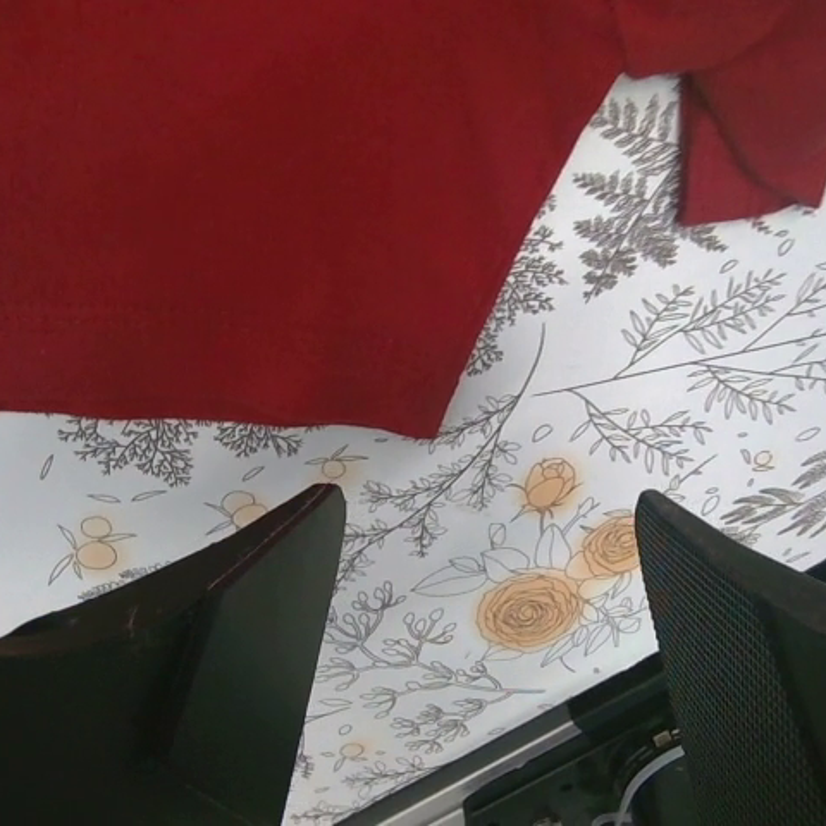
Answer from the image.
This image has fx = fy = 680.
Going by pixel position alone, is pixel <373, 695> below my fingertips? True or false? True.
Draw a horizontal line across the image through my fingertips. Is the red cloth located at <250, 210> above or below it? Above.
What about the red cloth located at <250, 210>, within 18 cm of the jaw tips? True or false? True.
